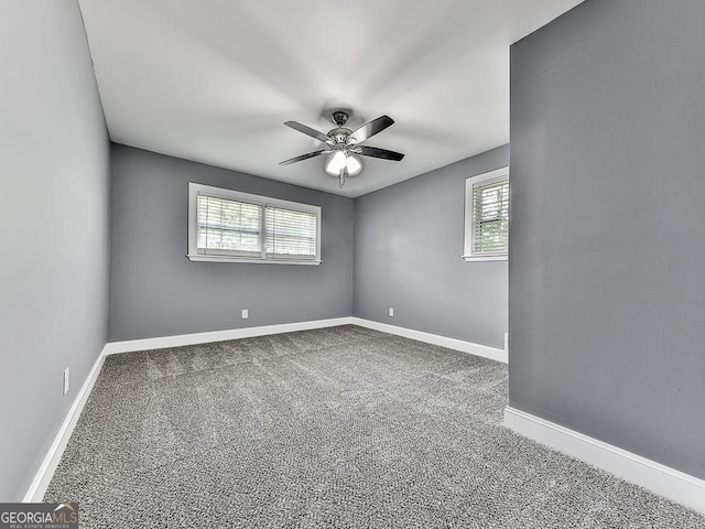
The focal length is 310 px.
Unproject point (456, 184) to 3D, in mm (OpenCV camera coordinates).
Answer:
(1324, -1016, 3879)

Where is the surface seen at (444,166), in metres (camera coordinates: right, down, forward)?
(1.21, -1.29, 4.03)

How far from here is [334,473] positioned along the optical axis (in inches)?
56.2

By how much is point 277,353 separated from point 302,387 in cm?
110

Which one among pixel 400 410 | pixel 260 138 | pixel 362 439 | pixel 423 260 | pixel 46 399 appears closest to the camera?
pixel 46 399

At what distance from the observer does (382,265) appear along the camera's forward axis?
16.2 ft

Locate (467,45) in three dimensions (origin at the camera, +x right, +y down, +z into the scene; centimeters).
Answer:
(73, -138, 192)

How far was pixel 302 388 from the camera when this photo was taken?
2.47 meters

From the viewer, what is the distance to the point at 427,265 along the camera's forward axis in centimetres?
424

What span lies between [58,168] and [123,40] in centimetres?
106

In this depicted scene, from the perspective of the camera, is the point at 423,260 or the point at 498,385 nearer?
the point at 498,385

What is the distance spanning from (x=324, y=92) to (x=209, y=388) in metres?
2.52

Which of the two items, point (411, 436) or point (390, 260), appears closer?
point (411, 436)

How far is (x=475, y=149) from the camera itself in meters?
3.48

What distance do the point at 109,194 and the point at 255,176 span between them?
5.69 feet

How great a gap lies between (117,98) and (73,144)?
3.87 ft

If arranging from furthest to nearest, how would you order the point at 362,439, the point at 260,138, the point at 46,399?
the point at 260,138, the point at 362,439, the point at 46,399

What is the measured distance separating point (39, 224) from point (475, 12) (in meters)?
2.32

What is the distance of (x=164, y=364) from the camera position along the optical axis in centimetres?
305

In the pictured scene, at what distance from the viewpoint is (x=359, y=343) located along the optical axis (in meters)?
4.04

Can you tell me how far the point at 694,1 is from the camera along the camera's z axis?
1270mm

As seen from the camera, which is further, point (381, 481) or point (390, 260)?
point (390, 260)

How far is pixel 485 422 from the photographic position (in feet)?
6.37
